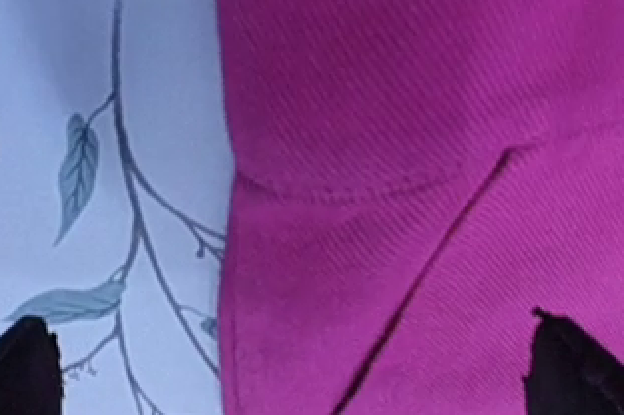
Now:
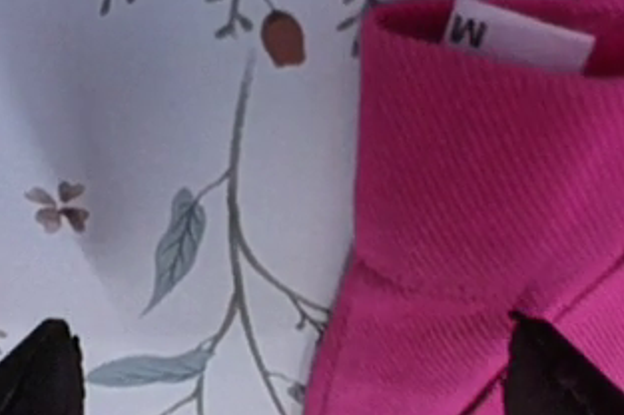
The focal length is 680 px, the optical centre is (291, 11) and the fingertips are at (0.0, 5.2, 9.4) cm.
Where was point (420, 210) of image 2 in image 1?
[275, 109]
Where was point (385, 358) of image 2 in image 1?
[278, 274]
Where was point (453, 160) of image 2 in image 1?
[296, 58]
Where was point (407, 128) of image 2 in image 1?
[254, 32]
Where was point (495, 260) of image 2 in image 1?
[352, 158]
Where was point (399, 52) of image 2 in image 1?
out of view
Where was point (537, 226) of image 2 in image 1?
[385, 121]
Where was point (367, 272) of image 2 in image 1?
[245, 182]
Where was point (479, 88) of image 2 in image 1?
out of view
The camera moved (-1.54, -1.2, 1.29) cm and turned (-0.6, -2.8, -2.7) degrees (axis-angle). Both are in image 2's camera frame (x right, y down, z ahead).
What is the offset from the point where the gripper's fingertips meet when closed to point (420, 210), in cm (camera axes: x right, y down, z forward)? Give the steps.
In image 1: (275, 109)
Lens distortion: small
With the camera's turn undone = (275, 109) rotated by (0.6, 2.8, 2.7) degrees = (304, 102)
Shift in x = 304 - 420 = -116 px
Pixels from centre = 304 - 291 = 13 px
Depth = (focal length × move right - pixels from centre × move ahead) / shift = (680 × (-1.54) - 13 × 1.29) / (-116) = (-1047.2 - 16.77) / (-116) = -1063.97 / (-116) = 9.2 cm
Right of the camera = (x - centre x) × depth / focal length = (420 - 291) × 9.2 / 680 = 1.7 cm
Down from the camera = (y - centre y) × depth / focal length = (210 - 11) × 9.2 / 680 = 2.7 cm
From the fingertips = (right, down, depth) - fingertips = (1.7, 2.7, 9.2) - (0.0, 5.2, 9.4) = (1.7, -2.5, -0.2) cm
Is that point where the fingertips would close? no
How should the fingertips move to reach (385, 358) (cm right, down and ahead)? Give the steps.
In image 1: (278, 274)
Lens distortion: too large to triangulate
Depth by eye ≈ 11.2 cm
Right of the camera ≈ 1.7 cm
Down from the camera ≈ 6.3 cm
From the fingertips = (right, down, depth) - fingertips = (1.7, 6.3, 11.2) - (0.0, 5.2, 9.4) = (1.7, 1.1, 1.8) cm
Is that point where the fingertips would close? no
